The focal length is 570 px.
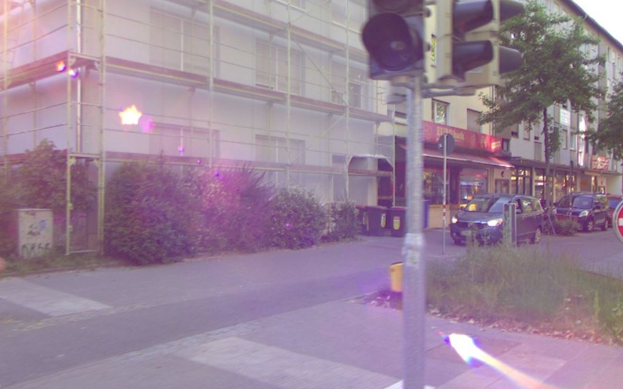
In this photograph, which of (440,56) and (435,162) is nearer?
(440,56)

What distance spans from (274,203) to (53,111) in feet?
19.9

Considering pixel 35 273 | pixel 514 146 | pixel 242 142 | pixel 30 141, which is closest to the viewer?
pixel 35 273

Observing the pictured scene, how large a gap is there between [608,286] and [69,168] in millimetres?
9645

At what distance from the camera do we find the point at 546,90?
2369cm

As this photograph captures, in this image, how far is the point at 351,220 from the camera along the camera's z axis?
18.6 meters

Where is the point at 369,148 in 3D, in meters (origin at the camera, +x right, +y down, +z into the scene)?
(2.13, -1.65, 21.82)

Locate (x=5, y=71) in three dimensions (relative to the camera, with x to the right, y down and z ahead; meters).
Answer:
(-7.40, -2.88, 13.17)

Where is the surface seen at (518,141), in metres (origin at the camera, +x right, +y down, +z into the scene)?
(11.99, -2.96, 34.82)

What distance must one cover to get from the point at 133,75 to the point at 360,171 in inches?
356

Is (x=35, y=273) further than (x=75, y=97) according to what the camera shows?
No

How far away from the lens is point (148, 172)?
39.4ft

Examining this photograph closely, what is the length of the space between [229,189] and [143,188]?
309 cm

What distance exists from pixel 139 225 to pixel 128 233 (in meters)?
0.26

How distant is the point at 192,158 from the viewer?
13.9m

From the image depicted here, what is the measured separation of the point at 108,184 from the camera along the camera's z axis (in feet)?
39.5

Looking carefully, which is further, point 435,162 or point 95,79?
point 435,162

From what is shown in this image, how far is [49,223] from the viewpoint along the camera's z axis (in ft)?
37.0

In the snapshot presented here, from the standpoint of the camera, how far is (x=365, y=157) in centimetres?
2197

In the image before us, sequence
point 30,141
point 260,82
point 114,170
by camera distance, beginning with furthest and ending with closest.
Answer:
point 260,82 → point 30,141 → point 114,170

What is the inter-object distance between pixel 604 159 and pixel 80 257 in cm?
4273

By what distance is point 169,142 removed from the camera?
1455cm

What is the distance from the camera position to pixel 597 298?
789cm
